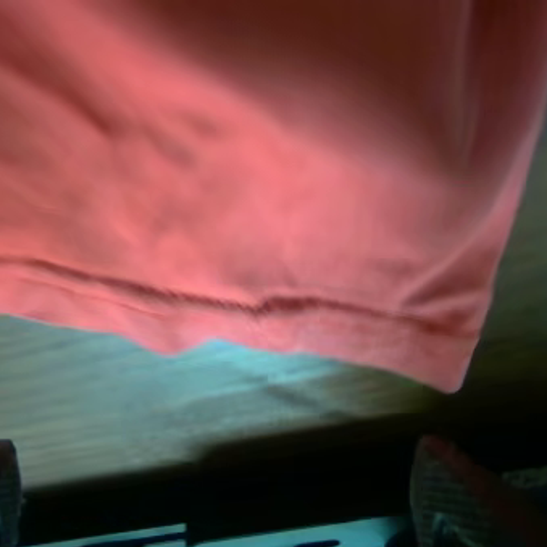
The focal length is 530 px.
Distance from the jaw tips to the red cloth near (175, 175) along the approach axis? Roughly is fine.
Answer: Approx. 39mm
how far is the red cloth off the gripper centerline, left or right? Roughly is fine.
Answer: Left by 8mm
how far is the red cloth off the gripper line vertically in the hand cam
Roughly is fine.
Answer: Up by 47mm
